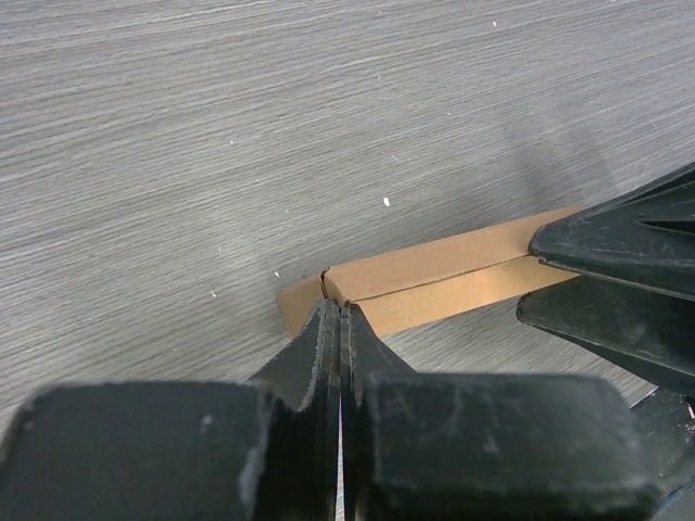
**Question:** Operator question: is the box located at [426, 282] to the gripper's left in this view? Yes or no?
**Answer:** No

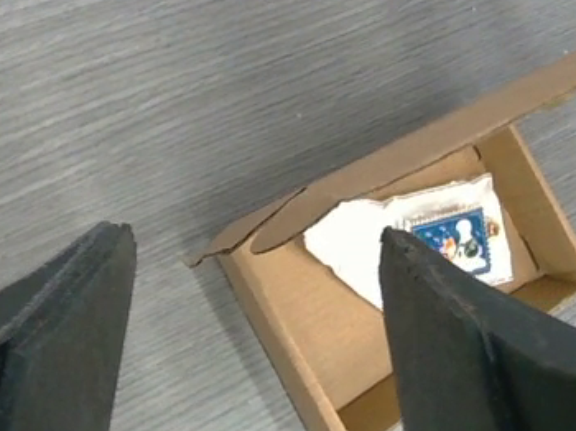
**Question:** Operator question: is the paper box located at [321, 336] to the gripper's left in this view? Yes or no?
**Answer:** No

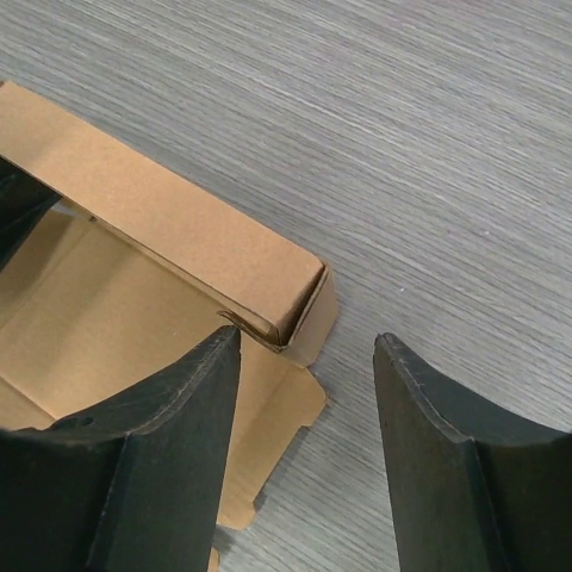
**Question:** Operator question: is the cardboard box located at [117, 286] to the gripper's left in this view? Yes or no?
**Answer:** Yes

